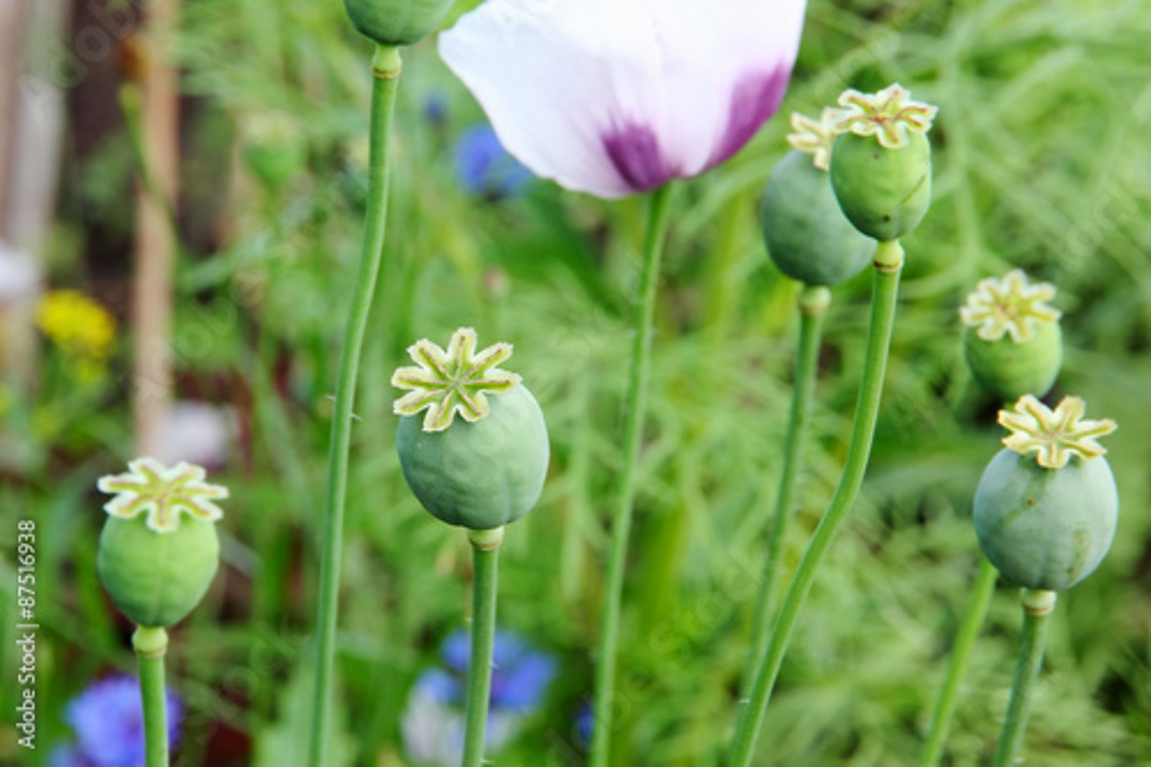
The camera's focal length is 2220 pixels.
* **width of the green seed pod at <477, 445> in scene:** 34 millimeters
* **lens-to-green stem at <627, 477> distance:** 616 millimeters
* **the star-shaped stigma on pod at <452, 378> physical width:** 29 millimeters
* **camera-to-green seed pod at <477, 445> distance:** 510 millimeters
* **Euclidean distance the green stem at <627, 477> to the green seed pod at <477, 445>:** 112 millimeters
